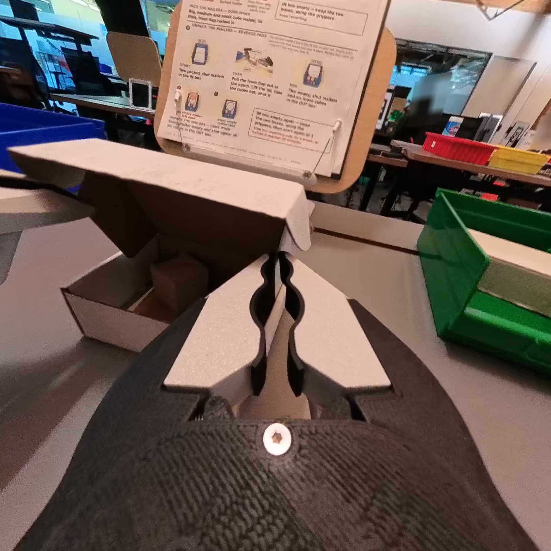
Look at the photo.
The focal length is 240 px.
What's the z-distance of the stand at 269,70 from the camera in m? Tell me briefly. It's 0.345 meters away.
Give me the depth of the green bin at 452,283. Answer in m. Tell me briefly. Close to 0.260 meters.
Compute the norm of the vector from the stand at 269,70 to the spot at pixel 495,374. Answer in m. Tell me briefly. They're about 0.472 meters apart.
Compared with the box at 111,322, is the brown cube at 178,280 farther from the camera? yes
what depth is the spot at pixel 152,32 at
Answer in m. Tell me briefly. About 4.810 meters from the camera.
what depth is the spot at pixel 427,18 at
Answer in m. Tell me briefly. The spot at pixel 427,18 sits about 4.765 meters away.
